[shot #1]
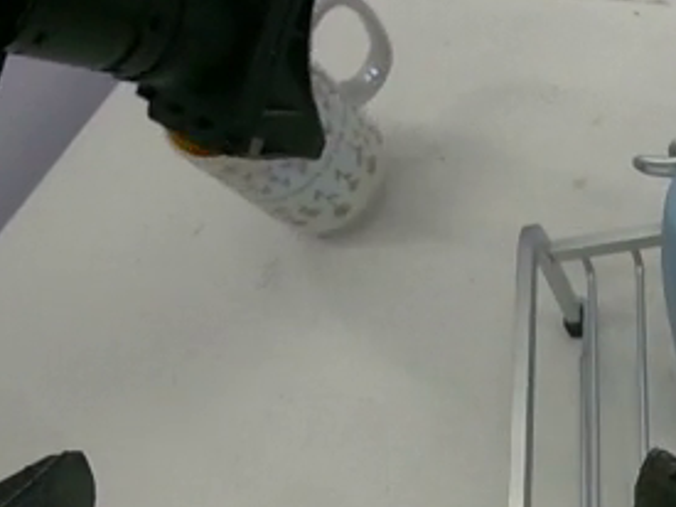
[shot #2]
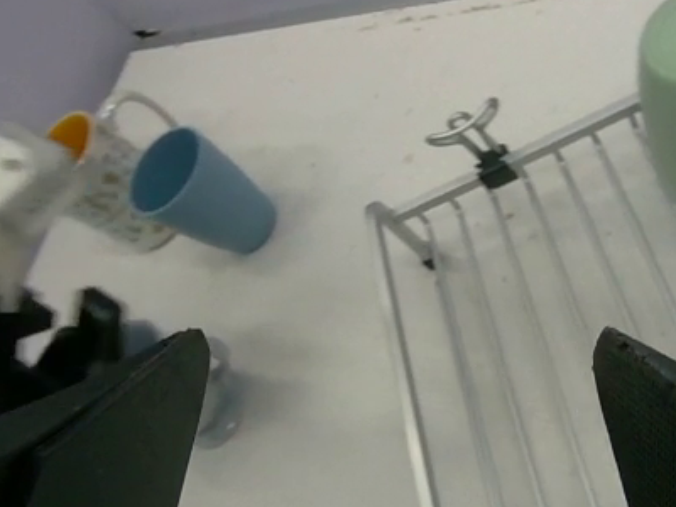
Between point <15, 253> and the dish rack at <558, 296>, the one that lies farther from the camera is the dish rack at <558, 296>.
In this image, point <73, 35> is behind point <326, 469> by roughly 39.2 cm.
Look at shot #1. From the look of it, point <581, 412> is 47.3 cm from the camera.
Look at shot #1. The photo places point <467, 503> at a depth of 47.2 cm.
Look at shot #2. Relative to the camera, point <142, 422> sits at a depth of 11.8 cm.
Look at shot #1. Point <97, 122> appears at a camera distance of 84.8 cm.
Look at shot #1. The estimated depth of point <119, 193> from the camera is 77.1 cm.
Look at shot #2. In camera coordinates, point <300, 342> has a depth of 51.4 cm.
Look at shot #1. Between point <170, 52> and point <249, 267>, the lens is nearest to point <170, 52>.
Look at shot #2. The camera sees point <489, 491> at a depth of 38.5 cm.
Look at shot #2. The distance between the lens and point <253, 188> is 56.3 cm.
